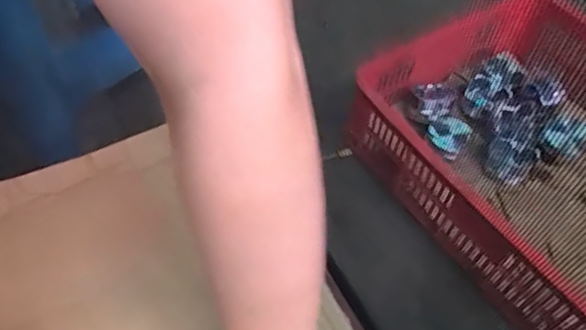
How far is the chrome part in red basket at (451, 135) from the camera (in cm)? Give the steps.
Edges: (429, 123), (463, 147)
True size ≈ 7.2 cm
Apparent size = √((463 − 429)² + (147 − 123)²) = 42 px
Focal length ≈ 530 px
Distance from the camera = focal length × true size / apparent size = 530 × 7.2 / 42 = 90.9 cm
